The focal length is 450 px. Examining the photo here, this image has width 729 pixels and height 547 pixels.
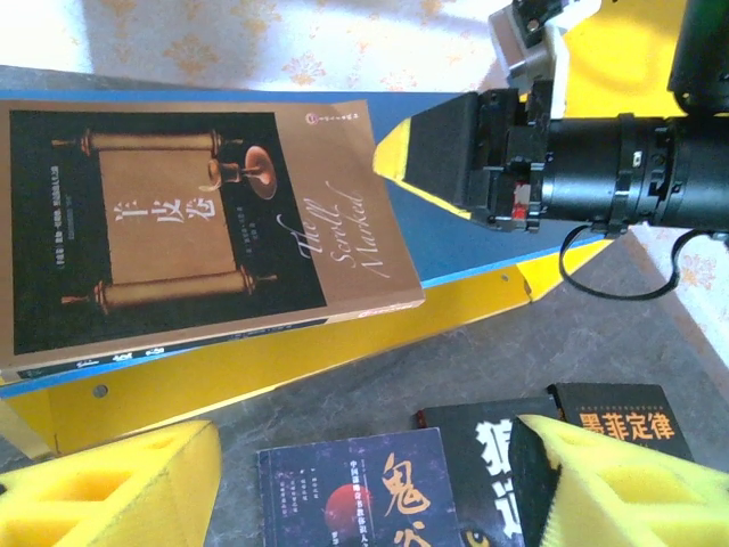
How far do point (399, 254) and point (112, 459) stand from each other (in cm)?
21.9

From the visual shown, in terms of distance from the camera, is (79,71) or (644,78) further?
(79,71)

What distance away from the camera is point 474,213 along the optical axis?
257 millimetres

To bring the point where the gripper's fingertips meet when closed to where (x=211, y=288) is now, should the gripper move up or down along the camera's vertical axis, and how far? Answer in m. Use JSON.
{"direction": "up", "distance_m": 0.027}

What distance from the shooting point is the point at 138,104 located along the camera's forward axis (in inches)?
10.40

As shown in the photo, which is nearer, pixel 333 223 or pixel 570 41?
pixel 333 223

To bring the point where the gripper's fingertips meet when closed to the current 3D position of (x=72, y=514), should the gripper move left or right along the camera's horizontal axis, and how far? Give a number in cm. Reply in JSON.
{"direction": "left", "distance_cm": 4.0}

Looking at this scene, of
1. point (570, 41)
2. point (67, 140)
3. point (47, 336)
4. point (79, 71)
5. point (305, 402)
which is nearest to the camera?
point (47, 336)

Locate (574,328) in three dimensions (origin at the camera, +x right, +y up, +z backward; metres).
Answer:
(0.262, -0.066, -0.542)

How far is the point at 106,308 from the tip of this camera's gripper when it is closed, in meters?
0.162

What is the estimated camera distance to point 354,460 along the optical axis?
35.0cm

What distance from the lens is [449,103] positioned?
0.770 feet

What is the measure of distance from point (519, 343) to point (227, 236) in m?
0.372

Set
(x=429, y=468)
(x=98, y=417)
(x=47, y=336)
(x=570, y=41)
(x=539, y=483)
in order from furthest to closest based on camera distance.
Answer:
(x=570, y=41) → (x=429, y=468) → (x=98, y=417) → (x=47, y=336) → (x=539, y=483)

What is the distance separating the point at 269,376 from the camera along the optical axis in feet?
1.234

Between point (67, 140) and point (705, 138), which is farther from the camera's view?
point (67, 140)

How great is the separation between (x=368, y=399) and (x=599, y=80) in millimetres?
370

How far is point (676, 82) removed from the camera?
20.7 cm

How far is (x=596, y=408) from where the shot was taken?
0.464 meters

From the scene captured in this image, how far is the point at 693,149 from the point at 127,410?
1.250 feet

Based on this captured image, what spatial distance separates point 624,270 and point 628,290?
3.5 cm

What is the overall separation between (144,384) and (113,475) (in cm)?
29.7

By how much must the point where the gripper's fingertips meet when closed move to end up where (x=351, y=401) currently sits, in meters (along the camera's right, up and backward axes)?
(-0.008, -0.078, -0.305)

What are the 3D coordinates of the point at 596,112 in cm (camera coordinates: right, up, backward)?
(22.8, 15.6, -42.6)

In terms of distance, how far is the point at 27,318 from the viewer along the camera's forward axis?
0.623ft

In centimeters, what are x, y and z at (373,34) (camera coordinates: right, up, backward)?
(1.8, 30.9, -57.5)

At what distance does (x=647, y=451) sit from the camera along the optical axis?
7.3 cm
